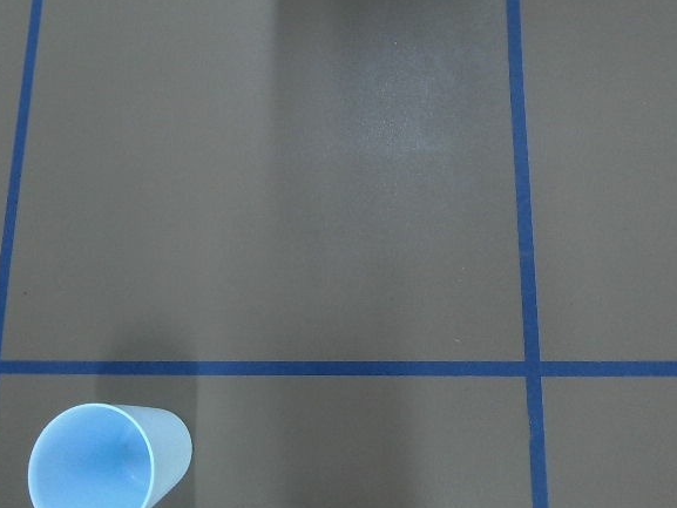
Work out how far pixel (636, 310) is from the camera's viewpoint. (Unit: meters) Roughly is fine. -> 0.37 m
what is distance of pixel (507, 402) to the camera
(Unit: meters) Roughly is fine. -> 0.37 m
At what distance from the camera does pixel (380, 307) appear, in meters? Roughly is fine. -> 0.39 m
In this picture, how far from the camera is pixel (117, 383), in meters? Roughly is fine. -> 0.40 m
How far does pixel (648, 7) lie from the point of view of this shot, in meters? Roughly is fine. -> 0.40 m
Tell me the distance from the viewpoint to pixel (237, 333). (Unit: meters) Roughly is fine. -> 0.40 m
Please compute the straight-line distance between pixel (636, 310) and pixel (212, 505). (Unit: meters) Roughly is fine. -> 0.32 m
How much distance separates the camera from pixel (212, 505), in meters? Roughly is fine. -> 0.38 m
